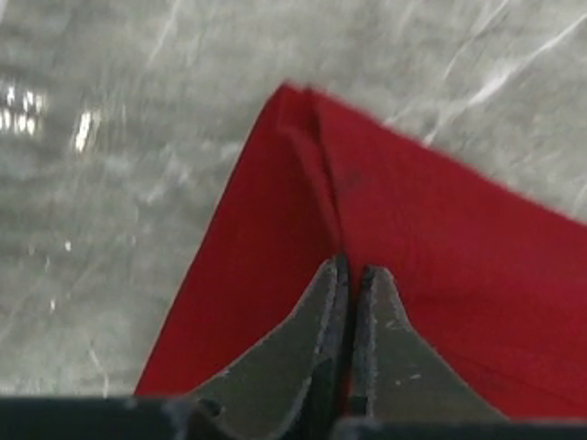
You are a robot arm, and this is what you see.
**Depth of the point at (444, 169) from the viewer? No need to be exact.**
25 centimeters

**How far are the point at (562, 42) and the point at (107, 73) from each other? No need to be exact.**
17 centimeters

**Can you tell me which is farther away, the point at (399, 392) or the point at (107, 73)?**
The point at (107, 73)

**What distance is the point at (75, 261) from the camera at? No need to be exact.**
24 centimeters

